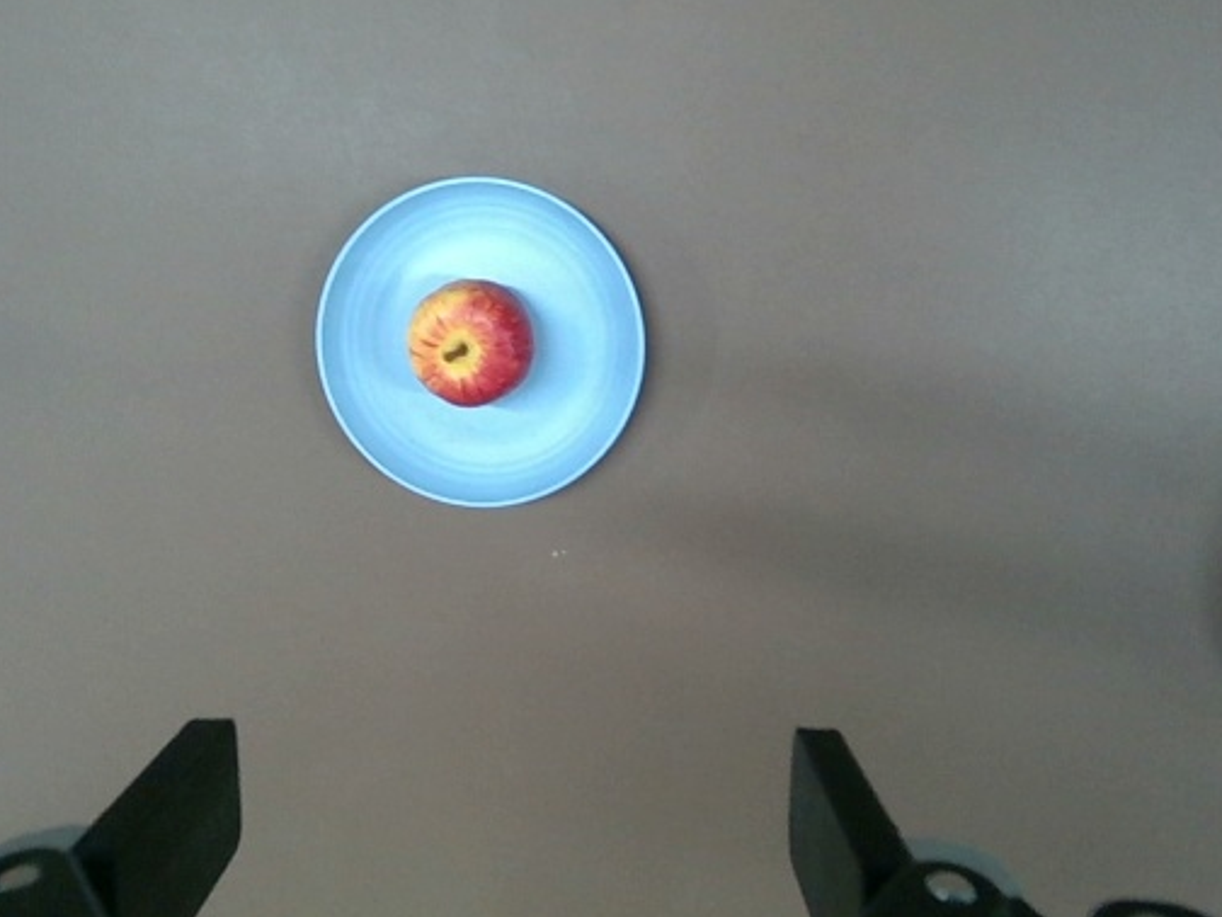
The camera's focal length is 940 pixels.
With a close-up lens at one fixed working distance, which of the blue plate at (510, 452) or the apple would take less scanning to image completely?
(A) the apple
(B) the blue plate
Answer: A
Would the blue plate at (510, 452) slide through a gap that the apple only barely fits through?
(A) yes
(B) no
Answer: B
